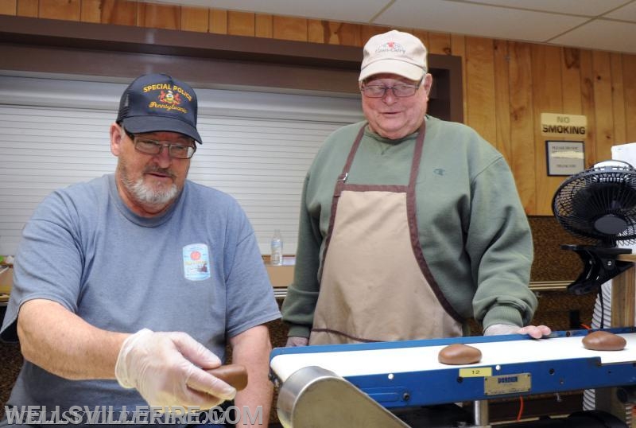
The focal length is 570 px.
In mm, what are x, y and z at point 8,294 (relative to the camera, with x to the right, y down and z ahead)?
(-1527, 398, 2816)

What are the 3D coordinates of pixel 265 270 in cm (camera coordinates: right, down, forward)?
(-15, 16, 163)

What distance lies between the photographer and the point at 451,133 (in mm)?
1773

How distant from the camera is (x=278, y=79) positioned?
362 centimetres

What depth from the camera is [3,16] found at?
10.0 feet

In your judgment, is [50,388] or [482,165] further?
[482,165]

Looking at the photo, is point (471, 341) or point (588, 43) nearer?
point (471, 341)

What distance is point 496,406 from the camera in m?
3.67

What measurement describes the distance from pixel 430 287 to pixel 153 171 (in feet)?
2.72

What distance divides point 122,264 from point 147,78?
511 millimetres

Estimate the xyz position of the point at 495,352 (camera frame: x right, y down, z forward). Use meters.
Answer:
(0.35, 0.28, 1.14)

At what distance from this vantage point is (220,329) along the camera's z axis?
4.97 feet

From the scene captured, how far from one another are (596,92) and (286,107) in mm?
2300

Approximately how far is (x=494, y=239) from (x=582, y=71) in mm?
3104

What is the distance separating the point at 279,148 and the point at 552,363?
9.64 ft

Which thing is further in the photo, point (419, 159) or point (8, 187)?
point (8, 187)

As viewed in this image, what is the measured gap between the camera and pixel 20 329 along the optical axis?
1237 millimetres

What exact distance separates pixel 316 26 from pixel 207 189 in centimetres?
224

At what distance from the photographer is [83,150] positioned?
350 centimetres

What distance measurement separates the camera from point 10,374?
294 centimetres

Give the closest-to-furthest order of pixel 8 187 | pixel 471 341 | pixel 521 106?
pixel 471 341 → pixel 8 187 → pixel 521 106

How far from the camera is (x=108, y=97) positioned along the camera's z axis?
3.50 metres

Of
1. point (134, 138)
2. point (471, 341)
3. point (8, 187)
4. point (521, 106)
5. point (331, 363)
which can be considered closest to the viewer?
point (331, 363)
